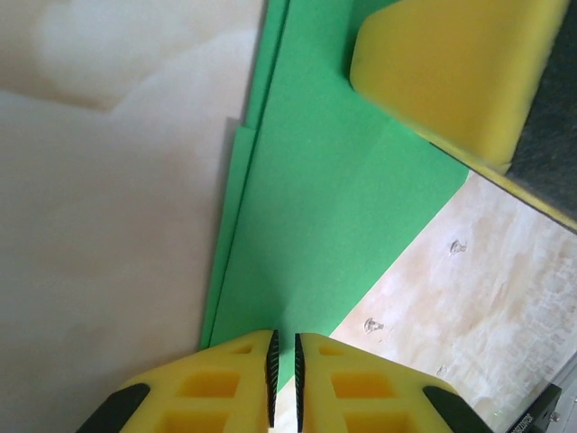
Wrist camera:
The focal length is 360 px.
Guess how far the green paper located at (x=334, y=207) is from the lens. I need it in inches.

3.7

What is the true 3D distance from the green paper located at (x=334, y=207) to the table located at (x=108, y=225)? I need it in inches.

2.1

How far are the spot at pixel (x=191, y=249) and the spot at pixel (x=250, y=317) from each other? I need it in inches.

1.0

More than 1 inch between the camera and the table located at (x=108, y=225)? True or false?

True

